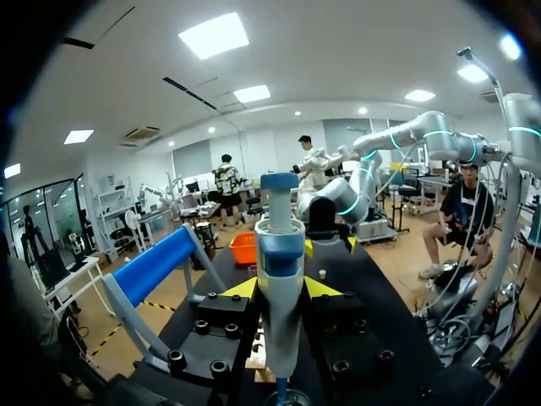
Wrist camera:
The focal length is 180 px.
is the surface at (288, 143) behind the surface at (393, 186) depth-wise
yep

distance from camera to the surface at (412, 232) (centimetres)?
228 centimeters

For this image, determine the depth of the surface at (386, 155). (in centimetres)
489 centimeters

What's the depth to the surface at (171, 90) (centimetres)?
183 centimeters

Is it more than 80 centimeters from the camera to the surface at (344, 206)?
nope

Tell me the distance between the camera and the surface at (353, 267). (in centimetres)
60 centimeters

